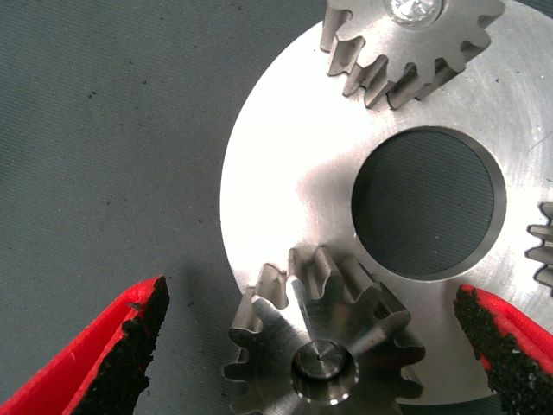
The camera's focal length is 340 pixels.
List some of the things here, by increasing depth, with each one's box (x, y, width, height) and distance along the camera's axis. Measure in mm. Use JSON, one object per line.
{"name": "silver metal gear", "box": [224, 247, 200, 168], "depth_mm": 81}
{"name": "silver metal gear", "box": [321, 0, 184, 109], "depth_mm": 83}
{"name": "round metal plate", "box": [220, 1, 333, 404], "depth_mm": 112}

